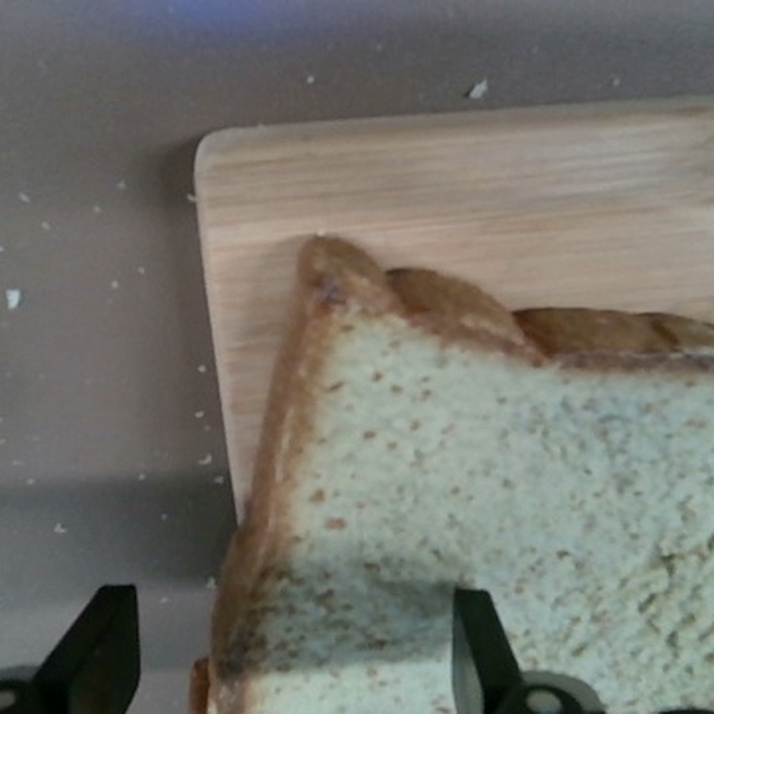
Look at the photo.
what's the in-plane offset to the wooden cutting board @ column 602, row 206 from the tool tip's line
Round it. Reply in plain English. Needs 6 centimetres to the right and 9 centimetres up to point at the wooden cutting board @ column 602, row 206.
